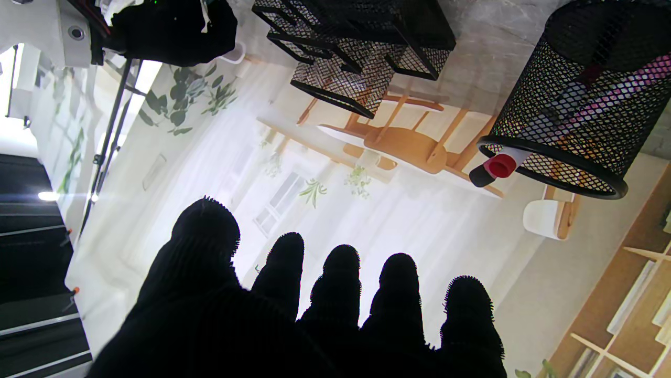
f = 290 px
Input: Any idea how far the spot at (x=601, y=343) is from the spot at (x=313, y=230), in metres? Just the number.
Output: 0.413
Input: Which one is deeper in the image, the spot at (x=475, y=85) or the spot at (x=170, y=77)?
Output: spot at (x=170, y=77)
Input: So how far away from us is the spot at (x=413, y=114) in this picture, in metres? Just the number.
Output: 0.525
Input: Does the spot at (x=313, y=230) appear deeper in the image than the spot at (x=601, y=343)? True or false?
Output: true
Input: How far is the spot at (x=283, y=45) from where the picture was taken, in metres? Just the number.
Output: 0.339
Input: What is the depth value of the spot at (x=657, y=151), in metres? Just the number.
Output: 0.308
